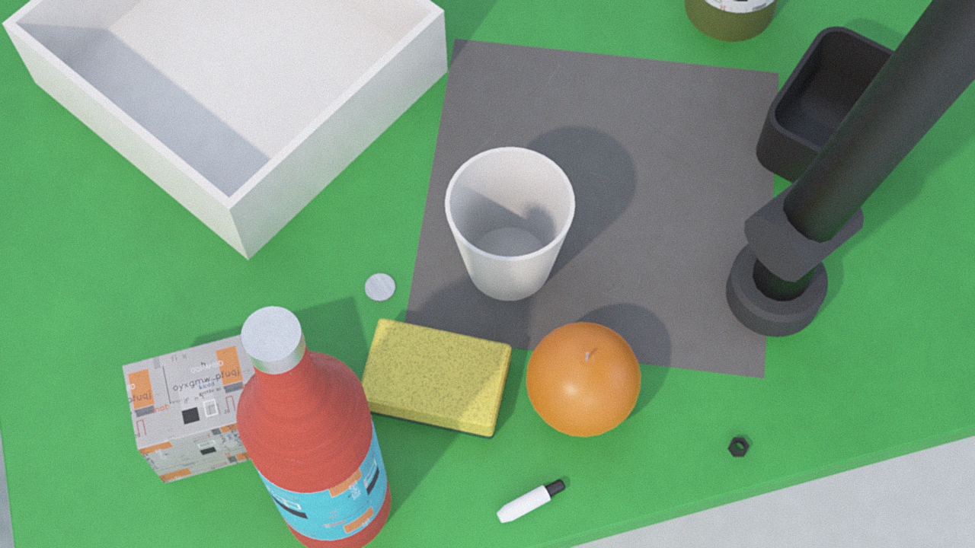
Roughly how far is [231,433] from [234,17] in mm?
394

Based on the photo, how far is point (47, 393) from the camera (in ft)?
3.183

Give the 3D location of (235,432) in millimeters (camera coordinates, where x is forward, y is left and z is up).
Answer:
(892, 170, -107)

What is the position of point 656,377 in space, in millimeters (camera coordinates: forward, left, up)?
(972, -124, -76)

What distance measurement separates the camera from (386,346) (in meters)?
0.951

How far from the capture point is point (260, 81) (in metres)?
1.084

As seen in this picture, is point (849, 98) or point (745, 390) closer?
point (745, 390)

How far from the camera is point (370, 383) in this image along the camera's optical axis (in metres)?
0.939

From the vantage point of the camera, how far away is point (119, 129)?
1.001 meters

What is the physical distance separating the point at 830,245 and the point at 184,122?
52.0 cm

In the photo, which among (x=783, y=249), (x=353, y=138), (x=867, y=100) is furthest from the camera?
(x=353, y=138)

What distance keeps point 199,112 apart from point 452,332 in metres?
0.283

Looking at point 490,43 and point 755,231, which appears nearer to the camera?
point 755,231

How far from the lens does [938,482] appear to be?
1859 millimetres

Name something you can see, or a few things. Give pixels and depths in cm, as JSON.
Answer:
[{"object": "nut", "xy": [741, 441], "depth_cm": 94.5}, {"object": "sponge", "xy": [436, 378], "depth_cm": 94.0}]

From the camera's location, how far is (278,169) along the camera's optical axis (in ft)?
3.164

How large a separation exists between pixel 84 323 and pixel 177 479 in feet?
0.482

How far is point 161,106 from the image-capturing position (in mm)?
1074
